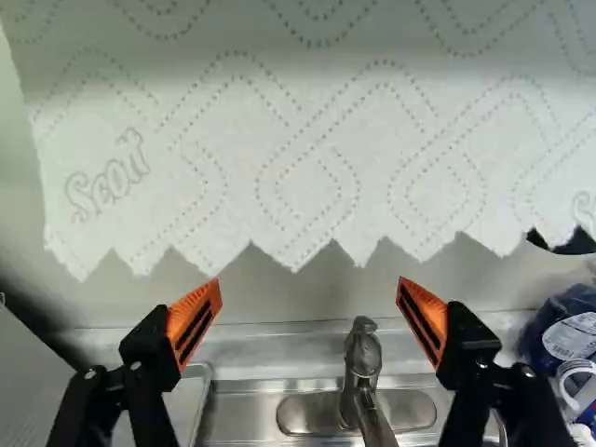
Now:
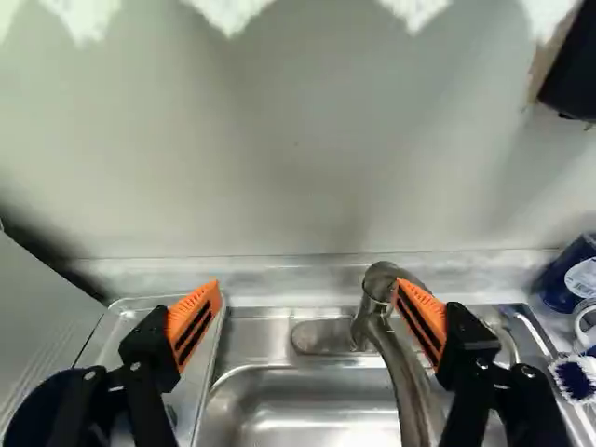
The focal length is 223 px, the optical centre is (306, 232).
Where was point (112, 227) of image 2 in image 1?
[106, 298]
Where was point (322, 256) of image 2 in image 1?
[308, 323]
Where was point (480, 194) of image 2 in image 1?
[445, 263]
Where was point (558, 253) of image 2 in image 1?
[534, 314]
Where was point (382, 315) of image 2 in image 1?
[365, 389]
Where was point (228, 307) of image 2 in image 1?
[212, 381]
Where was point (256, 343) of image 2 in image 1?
[240, 423]
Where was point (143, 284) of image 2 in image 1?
hidden
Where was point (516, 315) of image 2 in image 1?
hidden
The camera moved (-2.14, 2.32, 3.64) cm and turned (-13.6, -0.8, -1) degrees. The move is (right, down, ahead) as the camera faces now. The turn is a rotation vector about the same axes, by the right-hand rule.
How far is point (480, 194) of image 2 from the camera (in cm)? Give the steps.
Match in image 1: (445, 263)
Lens distortion: small
Corrected for the turn = (445, 263) rotated by (13.6, 0.8, 1) degrees = (448, 212)
Parallax in x = 448 - 480 = -32 px
Pixels from centre = 448 - 306 = 142 px
Depth = (focal length * move right - pixels from centre * move ahead) / parallax = (223 * (-2.14) - 142 * 3.64) / (-32) = (-477.22 - 516.88) / (-32) = -994.1 / (-32) = 31.1 cm
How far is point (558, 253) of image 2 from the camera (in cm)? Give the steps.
Match in image 1: (534, 314)
Lens distortion: too large to triangulate
Depth by eye ~ 37.5 cm
